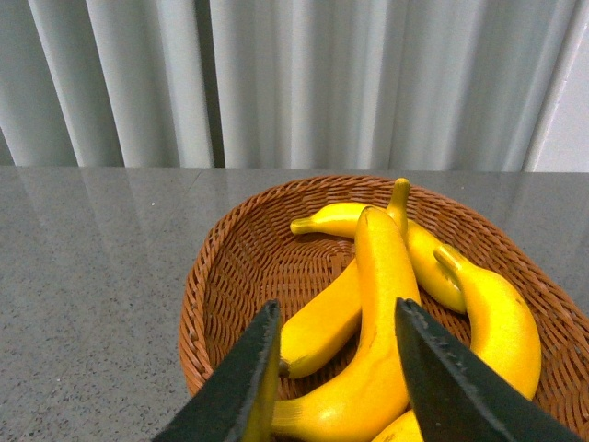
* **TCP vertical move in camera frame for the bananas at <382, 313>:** down
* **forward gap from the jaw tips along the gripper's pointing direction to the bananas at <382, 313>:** 9.6 cm
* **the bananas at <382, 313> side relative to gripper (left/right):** right
